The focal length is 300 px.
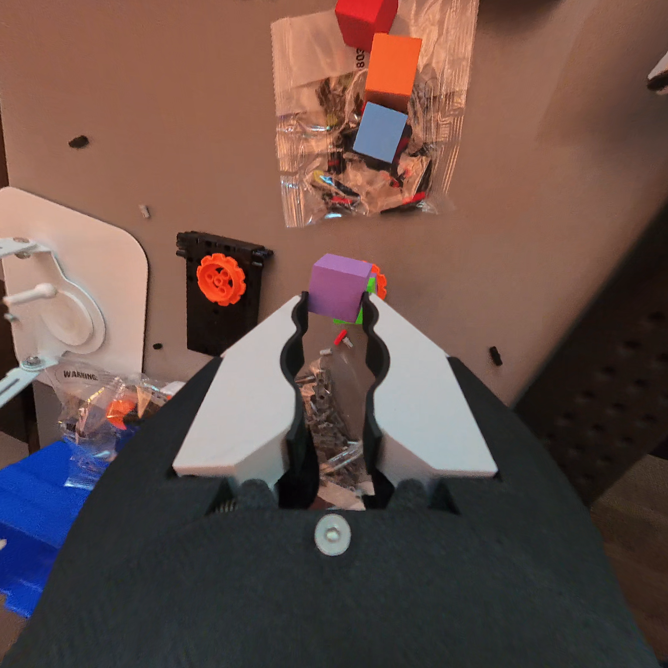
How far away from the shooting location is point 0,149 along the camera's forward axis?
0.880 feet

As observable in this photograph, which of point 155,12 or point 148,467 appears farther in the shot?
point 155,12

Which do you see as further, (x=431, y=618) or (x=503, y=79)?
(x=503, y=79)

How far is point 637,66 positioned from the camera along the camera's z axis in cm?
16.2

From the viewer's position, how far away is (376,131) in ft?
0.573

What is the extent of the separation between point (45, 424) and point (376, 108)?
54.1cm

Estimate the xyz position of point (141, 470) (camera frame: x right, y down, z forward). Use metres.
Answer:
(-0.040, 0.029, 0.063)

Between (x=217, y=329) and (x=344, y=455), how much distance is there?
0.170m

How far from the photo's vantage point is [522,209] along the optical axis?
20.0 centimetres

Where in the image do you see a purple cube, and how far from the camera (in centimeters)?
(339,286), 14.0 centimeters

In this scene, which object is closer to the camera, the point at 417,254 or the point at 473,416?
the point at 473,416

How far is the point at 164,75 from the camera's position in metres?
0.217

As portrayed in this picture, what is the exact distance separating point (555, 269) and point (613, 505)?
1377mm

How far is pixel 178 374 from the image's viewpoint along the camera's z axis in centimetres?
32.4

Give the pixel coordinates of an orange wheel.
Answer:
[380, 280]

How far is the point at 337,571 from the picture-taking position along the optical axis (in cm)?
4.6

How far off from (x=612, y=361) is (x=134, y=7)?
0.413 m

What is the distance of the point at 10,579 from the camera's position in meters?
0.421

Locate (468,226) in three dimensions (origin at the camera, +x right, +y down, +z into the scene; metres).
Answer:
(0.097, -0.077, 0.211)
